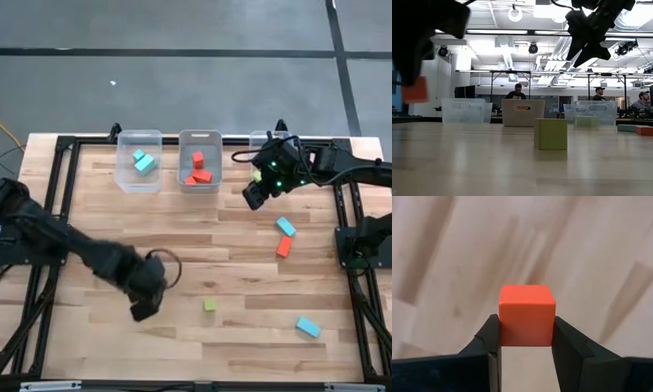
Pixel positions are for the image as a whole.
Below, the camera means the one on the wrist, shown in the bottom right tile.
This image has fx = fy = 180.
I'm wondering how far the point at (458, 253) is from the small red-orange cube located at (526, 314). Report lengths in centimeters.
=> About 10.2 cm.
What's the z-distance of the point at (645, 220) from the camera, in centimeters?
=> 17.4 cm, roughly.
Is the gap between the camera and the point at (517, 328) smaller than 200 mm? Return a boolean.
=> true
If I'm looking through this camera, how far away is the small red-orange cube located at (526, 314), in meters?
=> It's 0.090 m away.
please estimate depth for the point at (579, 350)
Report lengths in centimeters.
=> Roughly 6.9 cm from the viewpoint.
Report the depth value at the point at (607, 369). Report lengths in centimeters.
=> Approximately 5.2 cm.
